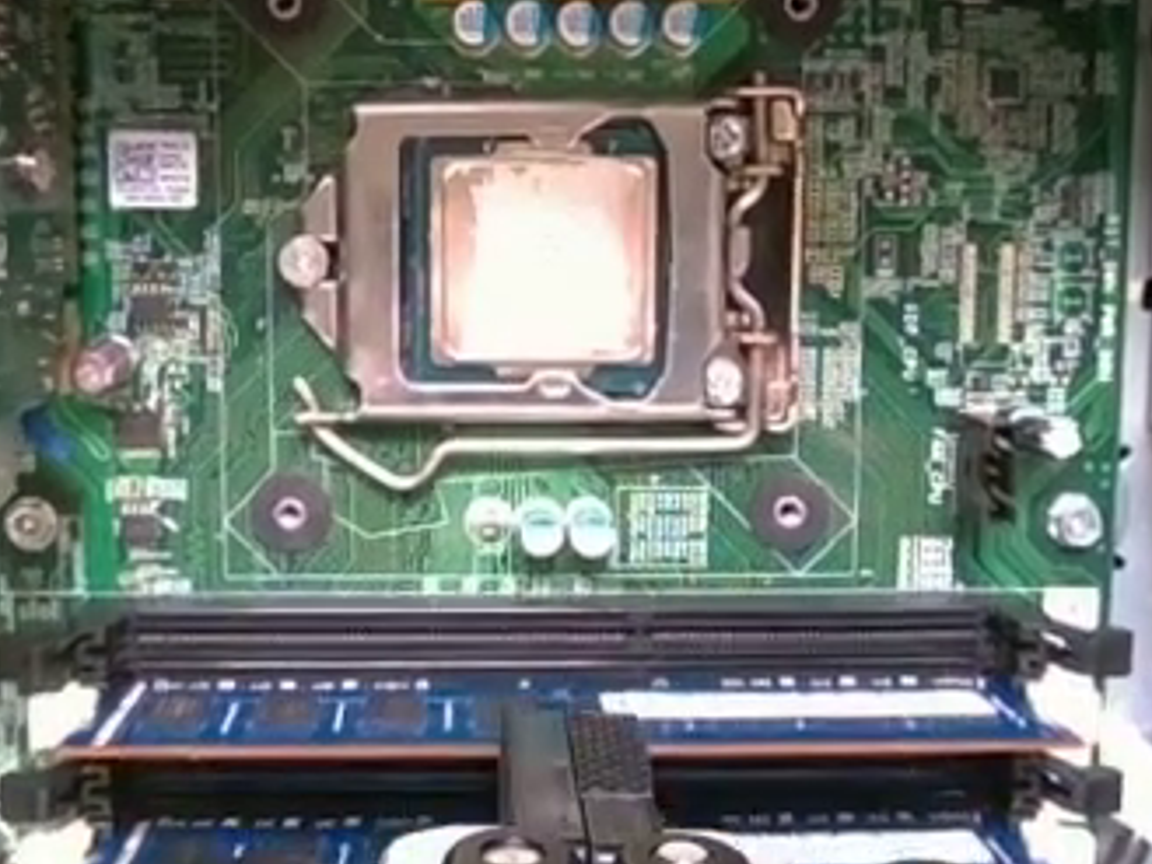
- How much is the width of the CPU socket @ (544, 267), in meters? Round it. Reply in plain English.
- The span of the CPU socket @ (544, 267) from edge to edge is 0.05 m.
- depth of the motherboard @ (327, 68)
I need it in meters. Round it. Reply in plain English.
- From the lens, the motherboard @ (327, 68) is about 0.20 m away.
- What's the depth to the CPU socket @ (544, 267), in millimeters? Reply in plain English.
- The CPU socket @ (544, 267) has a depth from the camera of 201 mm.
